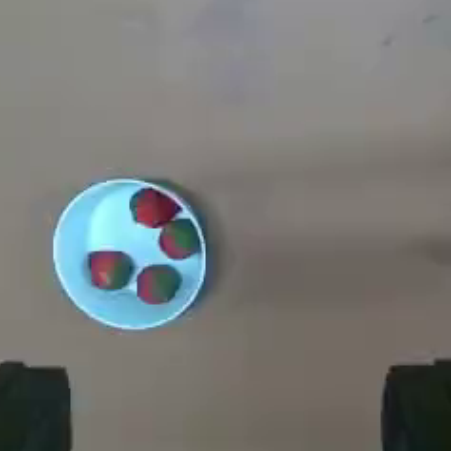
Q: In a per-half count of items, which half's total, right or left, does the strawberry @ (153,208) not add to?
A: right
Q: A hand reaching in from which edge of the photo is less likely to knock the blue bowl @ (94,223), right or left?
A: right
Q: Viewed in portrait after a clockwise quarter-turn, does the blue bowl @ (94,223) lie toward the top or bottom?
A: top
